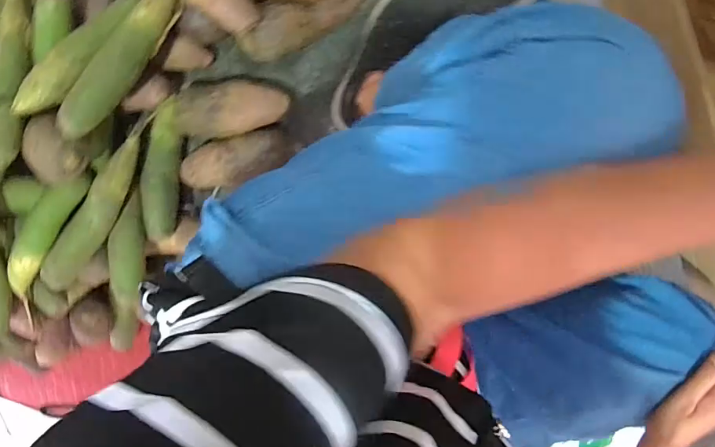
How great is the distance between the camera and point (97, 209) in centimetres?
56.9

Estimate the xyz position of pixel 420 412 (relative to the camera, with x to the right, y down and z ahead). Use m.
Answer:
(0.036, 0.106, 0.256)

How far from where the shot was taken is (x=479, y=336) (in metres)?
0.448

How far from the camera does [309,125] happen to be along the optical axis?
662 mm

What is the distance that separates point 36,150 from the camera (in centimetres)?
49.2

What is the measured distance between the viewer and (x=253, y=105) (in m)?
0.608

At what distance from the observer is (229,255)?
0.355m

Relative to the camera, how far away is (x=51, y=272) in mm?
546

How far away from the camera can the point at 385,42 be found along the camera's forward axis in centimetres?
60.5

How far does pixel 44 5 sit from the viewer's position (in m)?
0.464

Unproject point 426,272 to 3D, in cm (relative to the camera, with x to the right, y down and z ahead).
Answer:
(3.2, 2.2, 21.9)
